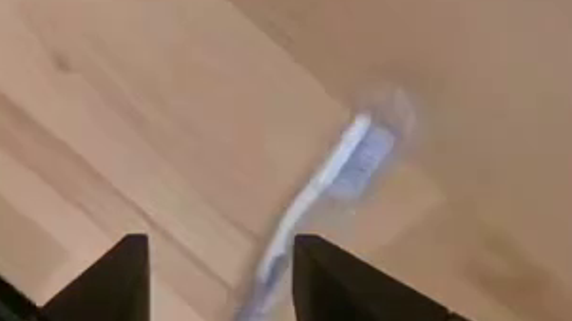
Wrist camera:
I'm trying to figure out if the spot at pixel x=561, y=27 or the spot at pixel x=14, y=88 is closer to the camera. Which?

The spot at pixel x=561, y=27

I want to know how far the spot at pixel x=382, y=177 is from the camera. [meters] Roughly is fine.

0.23 meters

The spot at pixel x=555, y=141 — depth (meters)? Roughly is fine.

0.22 meters

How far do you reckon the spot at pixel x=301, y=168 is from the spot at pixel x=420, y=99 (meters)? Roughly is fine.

0.05 meters

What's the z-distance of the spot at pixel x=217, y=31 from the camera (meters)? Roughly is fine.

0.22 meters

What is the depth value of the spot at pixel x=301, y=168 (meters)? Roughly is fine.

0.24 meters

